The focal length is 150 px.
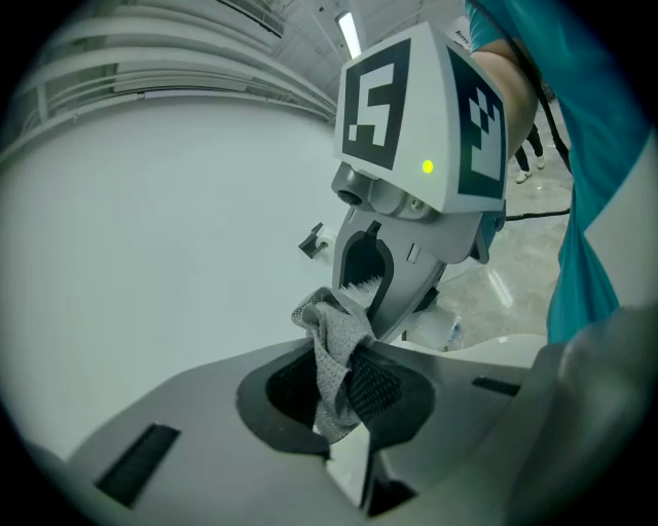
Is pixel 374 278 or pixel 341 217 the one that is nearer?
pixel 374 278

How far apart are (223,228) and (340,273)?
0.596 metres

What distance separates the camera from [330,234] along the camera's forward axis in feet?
2.576

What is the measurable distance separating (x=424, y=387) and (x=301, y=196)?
108.9 cm

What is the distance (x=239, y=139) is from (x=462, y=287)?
6.588 feet

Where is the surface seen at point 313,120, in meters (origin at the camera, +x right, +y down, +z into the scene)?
(-0.288, -2.519, 2.231)

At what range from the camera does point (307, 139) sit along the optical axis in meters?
1.603

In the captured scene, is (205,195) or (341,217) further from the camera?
(341,217)

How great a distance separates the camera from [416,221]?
0.088m

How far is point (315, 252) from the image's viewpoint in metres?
0.786

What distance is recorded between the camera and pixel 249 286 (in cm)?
52.3

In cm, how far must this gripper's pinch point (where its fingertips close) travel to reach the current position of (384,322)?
3.5

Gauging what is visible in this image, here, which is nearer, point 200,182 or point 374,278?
point 374,278

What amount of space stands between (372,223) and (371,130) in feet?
0.218

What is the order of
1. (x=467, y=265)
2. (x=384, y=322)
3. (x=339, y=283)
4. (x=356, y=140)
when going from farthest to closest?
1. (x=467, y=265)
2. (x=339, y=283)
3. (x=384, y=322)
4. (x=356, y=140)

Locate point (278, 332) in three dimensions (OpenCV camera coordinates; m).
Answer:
(-0.184, 0.260, 0.517)

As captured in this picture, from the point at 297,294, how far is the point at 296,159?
1.155 meters

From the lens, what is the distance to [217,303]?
422 millimetres

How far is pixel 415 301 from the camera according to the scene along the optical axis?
0.315 feet

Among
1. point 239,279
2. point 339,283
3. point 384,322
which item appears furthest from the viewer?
point 239,279

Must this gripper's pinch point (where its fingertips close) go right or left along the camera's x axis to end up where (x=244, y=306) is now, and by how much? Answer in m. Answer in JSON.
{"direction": "left", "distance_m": 0.295}

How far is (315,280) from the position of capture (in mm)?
751

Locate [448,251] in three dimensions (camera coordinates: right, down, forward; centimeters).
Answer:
(6.6, -0.5, 7.4)

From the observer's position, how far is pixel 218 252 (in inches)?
19.34

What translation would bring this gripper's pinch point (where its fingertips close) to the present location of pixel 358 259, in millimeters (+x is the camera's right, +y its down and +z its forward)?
(19, -54, 34)

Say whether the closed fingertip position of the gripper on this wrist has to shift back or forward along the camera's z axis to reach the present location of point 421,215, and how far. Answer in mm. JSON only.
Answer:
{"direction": "back", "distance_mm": 32}
